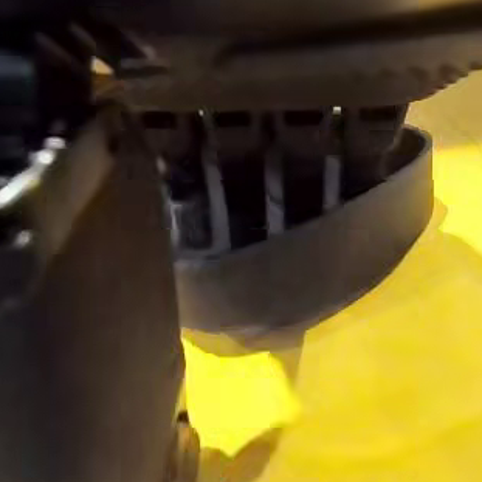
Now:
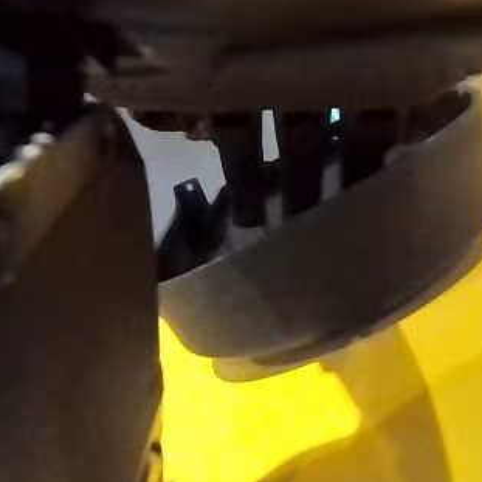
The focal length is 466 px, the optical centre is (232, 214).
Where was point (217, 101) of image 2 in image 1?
on the gripper
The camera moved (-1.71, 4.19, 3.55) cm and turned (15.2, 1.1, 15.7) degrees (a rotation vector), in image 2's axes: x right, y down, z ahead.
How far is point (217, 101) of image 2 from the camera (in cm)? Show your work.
Same point in image 1: it moves with the camera, so can't triangulate
Estimated depth ~ 6.8 cm
